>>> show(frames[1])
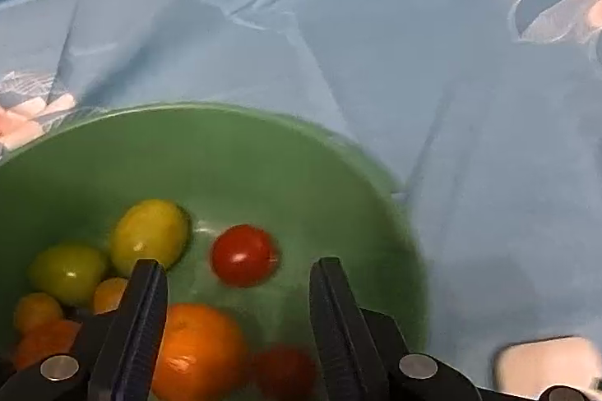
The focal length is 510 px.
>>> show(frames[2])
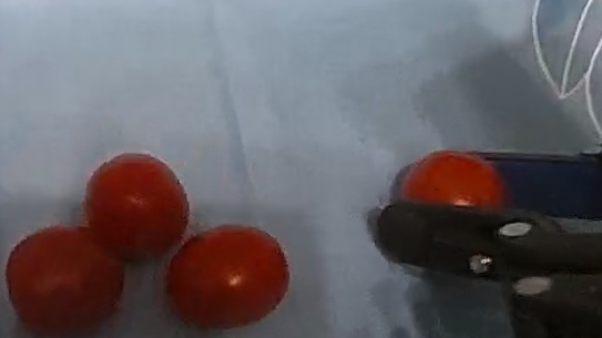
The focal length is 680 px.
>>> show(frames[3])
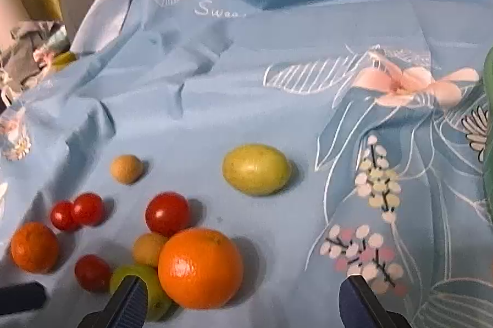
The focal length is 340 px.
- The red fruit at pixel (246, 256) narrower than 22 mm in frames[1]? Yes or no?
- No.
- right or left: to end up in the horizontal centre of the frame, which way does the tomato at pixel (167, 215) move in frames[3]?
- Right.
